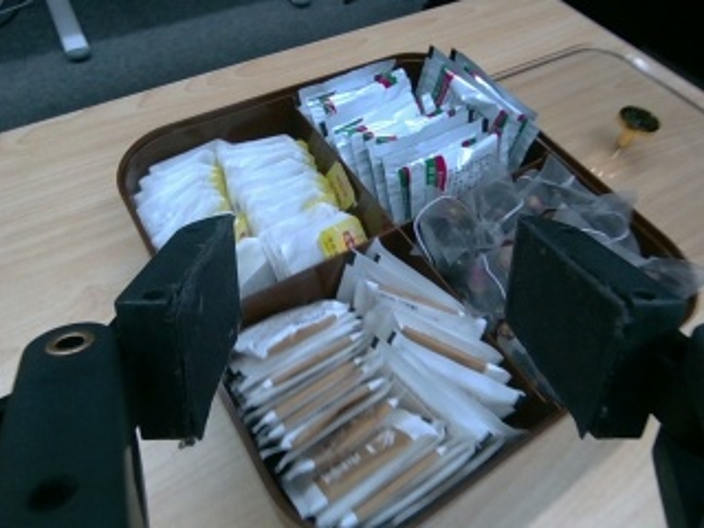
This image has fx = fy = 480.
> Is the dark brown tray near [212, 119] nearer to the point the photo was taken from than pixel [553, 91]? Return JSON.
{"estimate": true}
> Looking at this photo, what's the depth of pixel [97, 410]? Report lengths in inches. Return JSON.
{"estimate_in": 2.3}
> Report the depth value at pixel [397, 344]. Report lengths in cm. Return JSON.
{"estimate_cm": 23.1}
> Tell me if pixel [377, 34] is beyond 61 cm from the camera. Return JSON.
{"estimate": false}
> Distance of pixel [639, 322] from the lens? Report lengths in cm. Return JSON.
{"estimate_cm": 7.4}
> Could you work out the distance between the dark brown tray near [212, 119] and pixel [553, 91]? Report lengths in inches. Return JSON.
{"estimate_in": 12.7}
